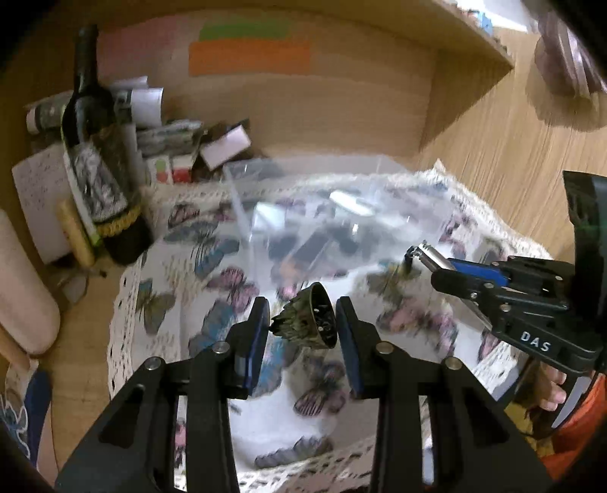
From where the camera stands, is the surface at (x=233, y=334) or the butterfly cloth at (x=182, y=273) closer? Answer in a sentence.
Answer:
In the depth comparison of the surface at (x=233, y=334) and the butterfly cloth at (x=182, y=273), the closer one is the surface at (x=233, y=334).
